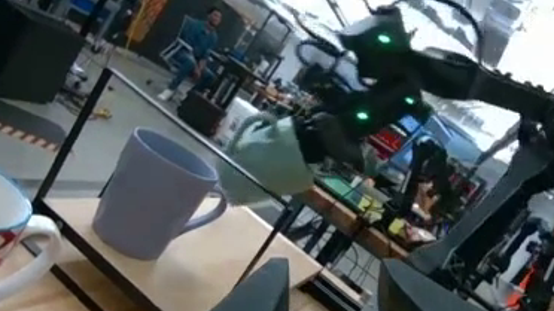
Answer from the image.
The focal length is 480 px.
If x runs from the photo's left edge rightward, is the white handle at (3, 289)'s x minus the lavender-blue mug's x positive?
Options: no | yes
no
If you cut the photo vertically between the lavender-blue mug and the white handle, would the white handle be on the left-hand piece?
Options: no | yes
yes
